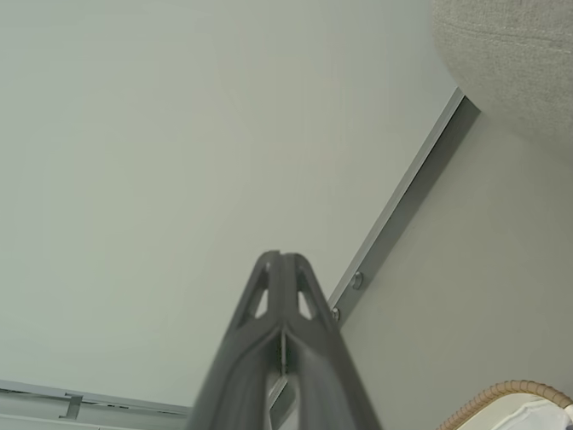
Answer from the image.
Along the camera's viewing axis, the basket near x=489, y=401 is 398 mm out.
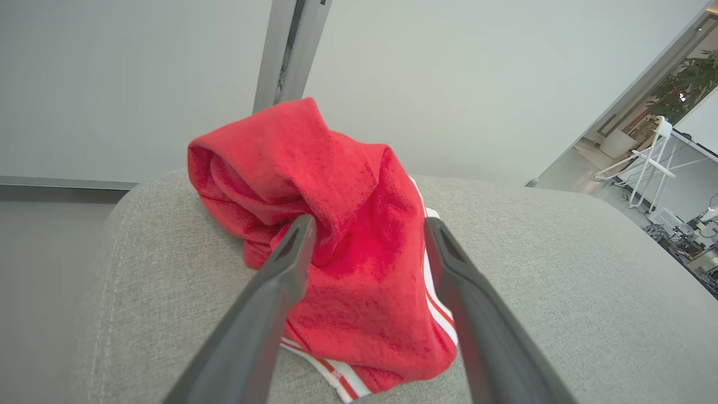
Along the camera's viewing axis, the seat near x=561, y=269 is 329 mm out.
